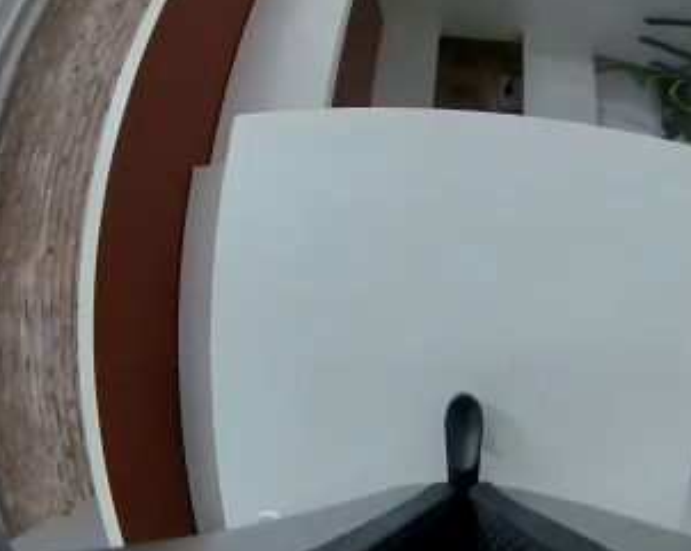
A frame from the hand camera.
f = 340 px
In three-dimensional space, how far apart are the spot at x=271, y=248 and the spot at x=184, y=163?
141 mm

Depth estimate for the spot at x=181, y=108, please.
203 mm

Which is the far one, the spot at x=564, y=35 or the spot at x=149, y=245?
The spot at x=564, y=35

Depth estimate for the spot at x=195, y=380, please.
204 mm

Say how far the spot at x=181, y=108 is from the spot at x=149, y=245.
82 mm

Guess how far the spot at x=184, y=163 is from the lens.
212 mm

What's the z-distance of the spot at x=552, y=46 from the camera?
525 mm

From this vantage point, how far off is the spot at x=271, y=248?
110 mm

